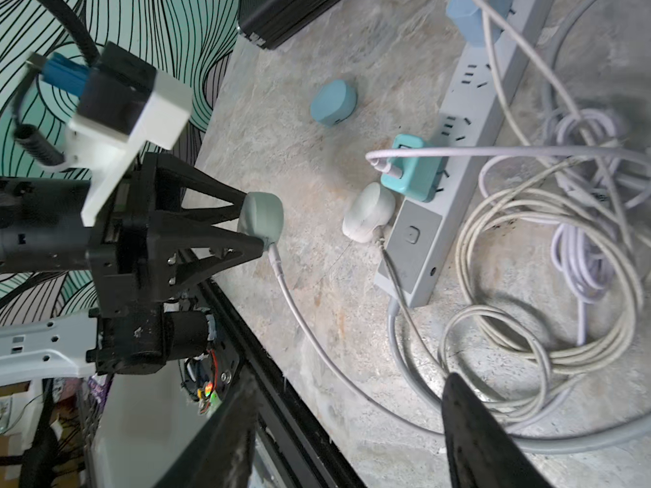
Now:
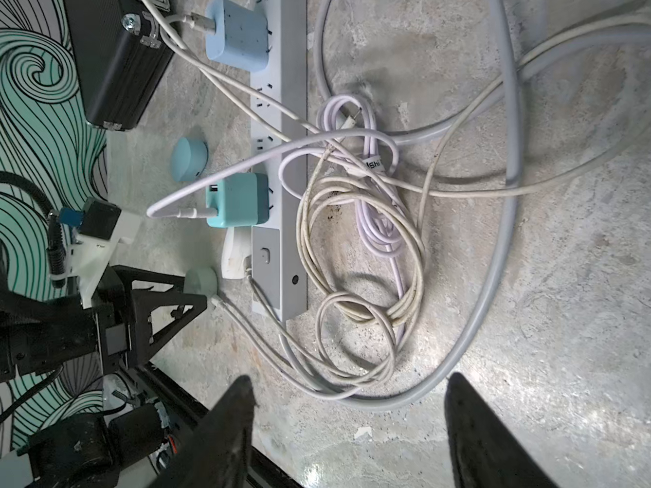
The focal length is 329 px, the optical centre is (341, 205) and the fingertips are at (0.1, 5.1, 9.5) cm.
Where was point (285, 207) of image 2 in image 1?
[458, 197]
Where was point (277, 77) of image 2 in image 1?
[503, 61]
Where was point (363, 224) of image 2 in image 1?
[572, 255]
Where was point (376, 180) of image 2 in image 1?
[611, 218]
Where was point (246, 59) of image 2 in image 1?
[480, 31]
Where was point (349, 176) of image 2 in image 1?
[569, 199]
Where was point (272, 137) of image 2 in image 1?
[470, 120]
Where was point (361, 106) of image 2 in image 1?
[614, 133]
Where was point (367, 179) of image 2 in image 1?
[593, 211]
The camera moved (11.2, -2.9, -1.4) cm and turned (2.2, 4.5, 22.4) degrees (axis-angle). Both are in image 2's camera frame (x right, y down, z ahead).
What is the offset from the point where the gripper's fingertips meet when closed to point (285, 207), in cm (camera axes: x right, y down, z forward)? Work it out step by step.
Same point in image 1: (458, 197)
Lens distortion: small
With the camera's turn undone = (458, 197) rotated by (-2.2, -4.5, -22.4) degrees = (421, 171)
Parallax in x = 421 - 285 = 136 px
Pixels from centre = 421 - 341 = 80 px
Depth = (focal length * move right - pixels from centre * move ahead) / parallax = (329 * 11.2 - 80 * (-1.4)) / 136 = (3684.8 - (-112)) / 136 = 3796.8 / 136 = 27.9 cm
Right of the camera = (x - centre x) * depth / focal length = (285 - 341) * 27.9 / 329 = -4.7 cm
Down from the camera = (y - centre y) * depth / focal length = (207 - 205) * 27.9 / 329 = 0.2 cm
From the fingertips = (right, down, depth) - fingertips = (-4.7, 0.2, 27.9) - (0.1, 5.1, 9.5) = (-4.8, -4.9, 18.4) cm
Between the fingers? no
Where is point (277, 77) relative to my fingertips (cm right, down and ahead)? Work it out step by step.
Same point in image 1: (503, 61)
Lens distortion: small
With the camera's turn undone = (503, 61) rotated by (-2.2, -4.5, -22.4) degrees = (409, 36)
Parallax in x = 409 - 277 = 132 px
Pixels from centre = 409 - 341 = 68 px
Depth = (focal length * move right - pixels from centre * move ahead) / parallax = (329 * 11.2 - 68 * (-1.4)) / 132 = (3684.8 - (-95.2)) / 132 = 3780 / 132 = 28.6 cm
Right of the camera ≈ -5.6 cm
Down from the camera ≈ -10.4 cm
From the fingertips = (right, down, depth) - fingertips = (-5.6, -10.4, 28.6) - (0.1, 5.1, 9.5) = (-5.7, -15.5, 19.1) cm
Between the fingers? no
